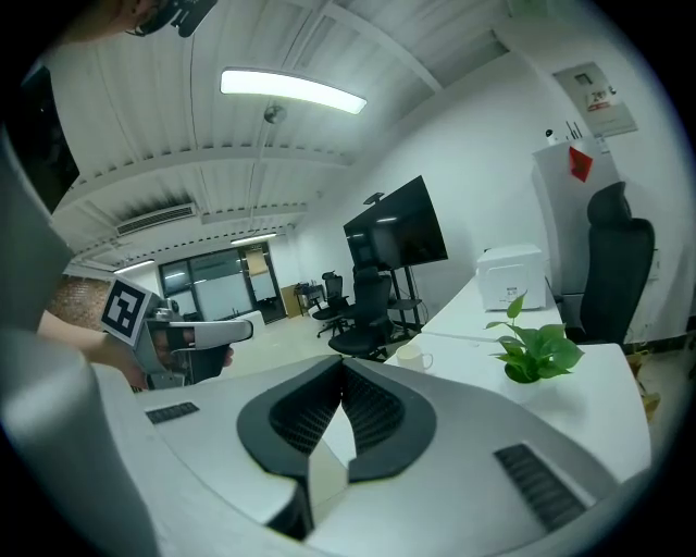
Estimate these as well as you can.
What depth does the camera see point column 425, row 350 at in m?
0.57
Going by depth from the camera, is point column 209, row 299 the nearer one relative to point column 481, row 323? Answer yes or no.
no
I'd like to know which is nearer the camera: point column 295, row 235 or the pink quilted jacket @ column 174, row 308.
not in this picture
